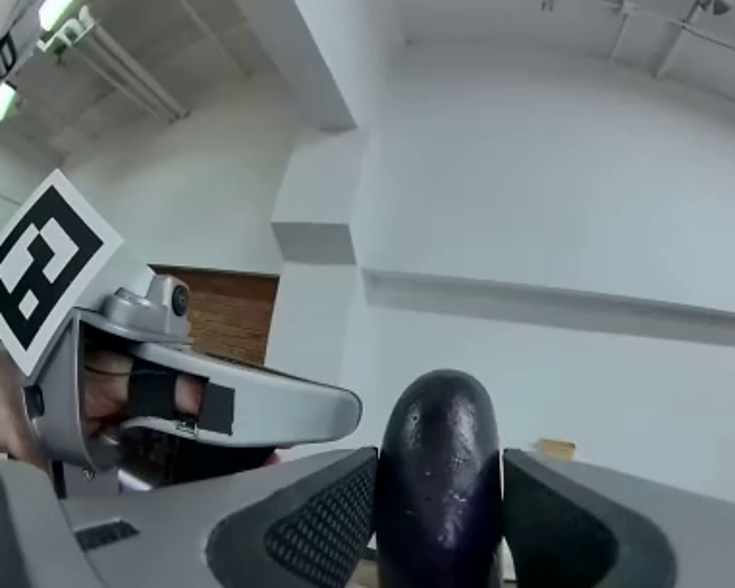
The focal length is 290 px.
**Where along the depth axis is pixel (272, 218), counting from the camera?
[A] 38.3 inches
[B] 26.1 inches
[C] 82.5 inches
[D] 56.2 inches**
[D] 56.2 inches

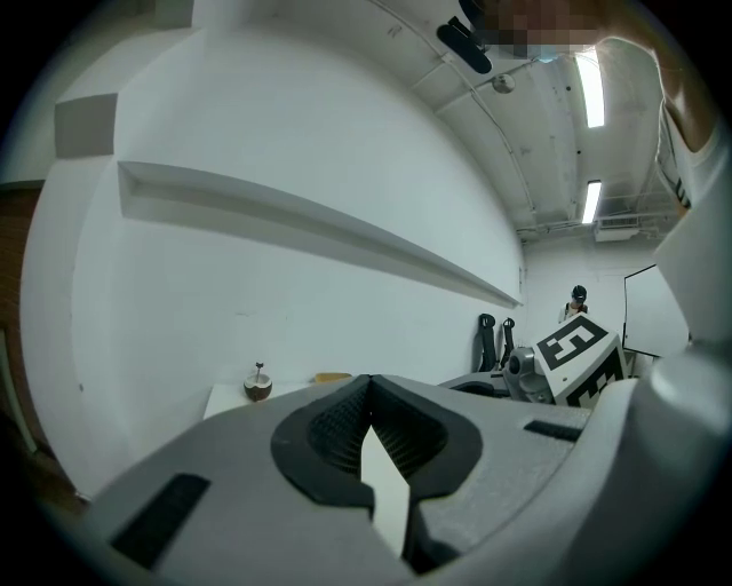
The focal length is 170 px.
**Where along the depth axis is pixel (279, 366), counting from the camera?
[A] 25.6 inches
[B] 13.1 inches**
[A] 25.6 inches

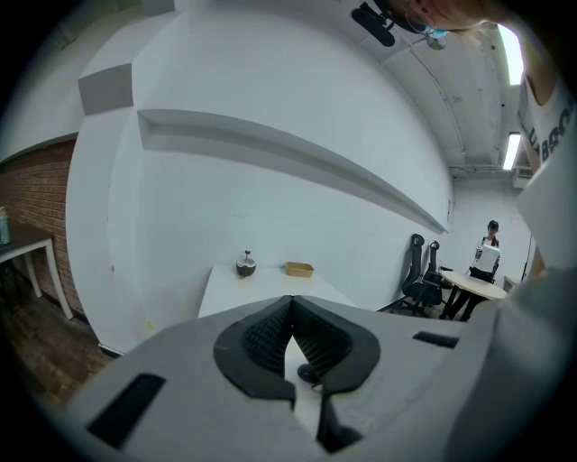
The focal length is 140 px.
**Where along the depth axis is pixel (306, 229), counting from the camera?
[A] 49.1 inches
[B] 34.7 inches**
[B] 34.7 inches

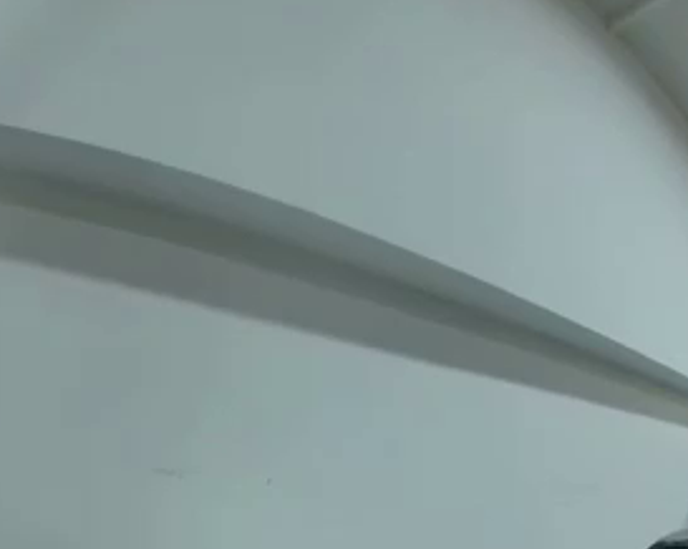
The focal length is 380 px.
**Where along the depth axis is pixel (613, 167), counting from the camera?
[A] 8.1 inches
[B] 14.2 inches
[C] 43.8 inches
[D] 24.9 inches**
[C] 43.8 inches

